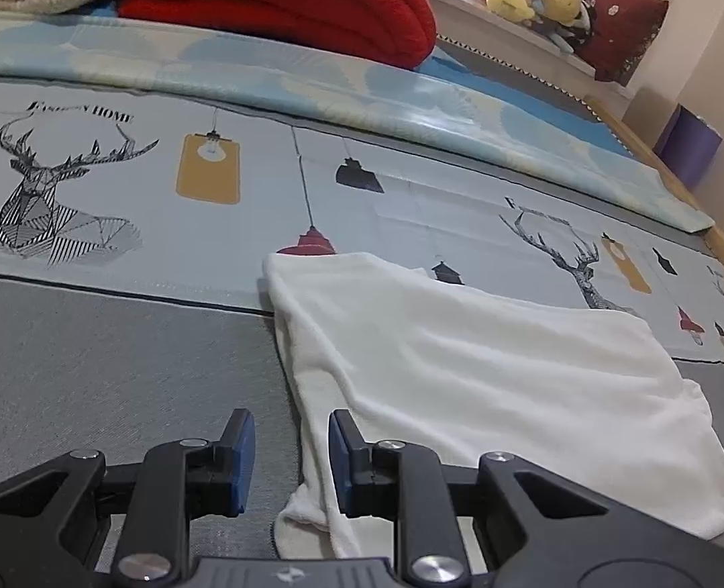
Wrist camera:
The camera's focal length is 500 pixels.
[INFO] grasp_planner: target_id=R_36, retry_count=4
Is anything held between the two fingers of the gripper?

No, the space between the gripper's fingers is empty.

How do the white garment seen at (496,383) and the spot seen at (688,145) compare, which is closer to the camera?

The white garment

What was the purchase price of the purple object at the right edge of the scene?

The price of the purple object cannot be determined from the photo.

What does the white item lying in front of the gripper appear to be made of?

It appears to be made of soft fabric.

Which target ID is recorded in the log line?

R_36

